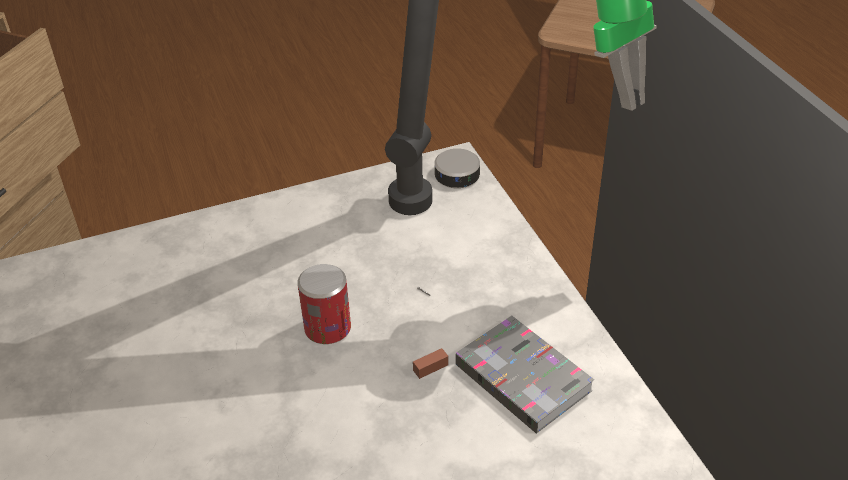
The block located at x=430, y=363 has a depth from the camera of 145 centimetres.
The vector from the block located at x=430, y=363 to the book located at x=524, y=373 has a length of 14 centimetres.
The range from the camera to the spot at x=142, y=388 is 145 centimetres.
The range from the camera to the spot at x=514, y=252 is 166 centimetres.
